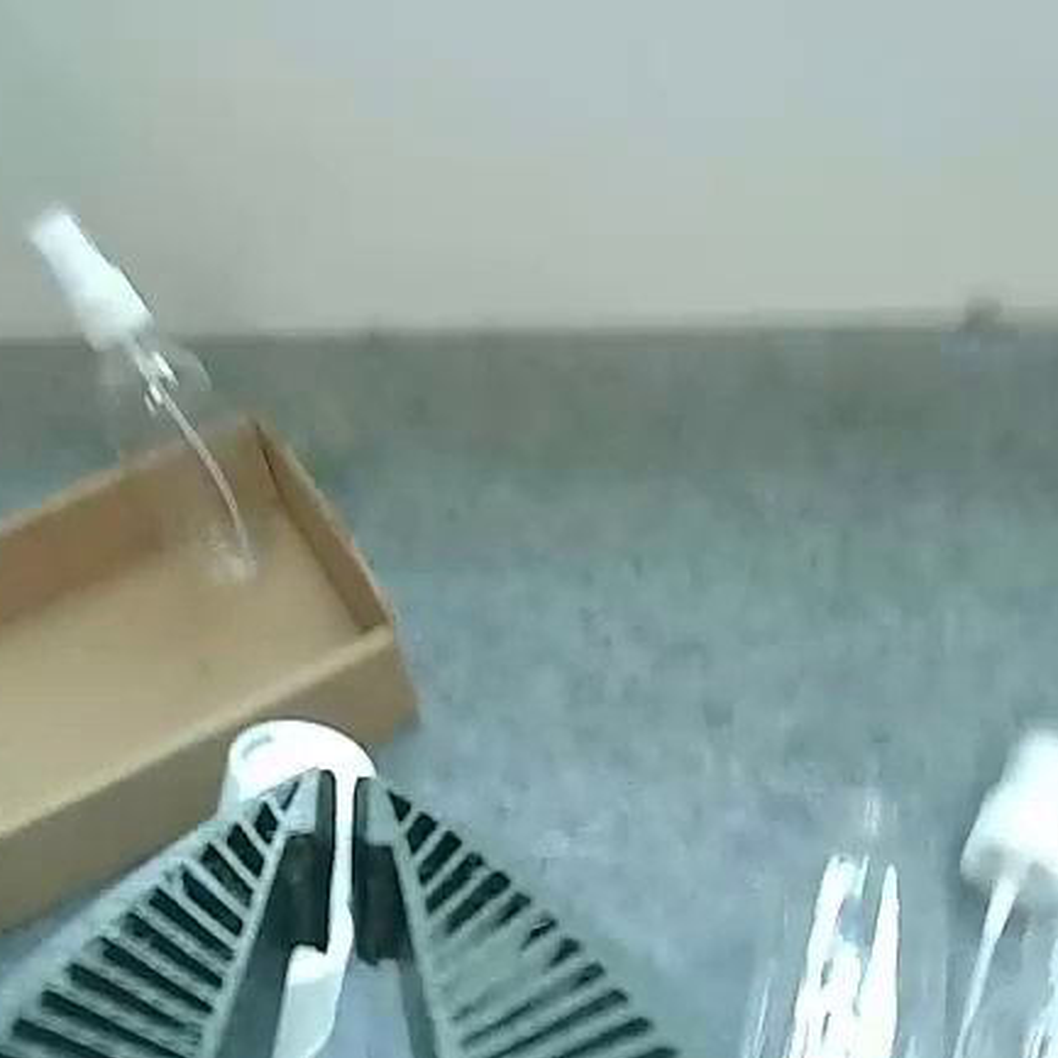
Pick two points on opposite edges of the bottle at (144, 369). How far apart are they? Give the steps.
Physical size ~ 13.6 cm
Edges: (94, 245), (229, 580)
Size in the image = sqrt((229 - 94)**2 + (580 - 245)**2) = 361 px
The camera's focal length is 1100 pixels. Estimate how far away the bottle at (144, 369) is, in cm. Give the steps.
Depth = focal length * physical size / size in the image = 1100 * 13.6 / 361 = 41.4 cm
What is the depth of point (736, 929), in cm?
28.9
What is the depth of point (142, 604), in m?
0.436
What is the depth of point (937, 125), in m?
0.397
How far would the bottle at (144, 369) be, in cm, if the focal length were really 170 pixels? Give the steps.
Depth = focal length * physical size / size in the image = 170 * 13.6 / 361 = 6.4 cm
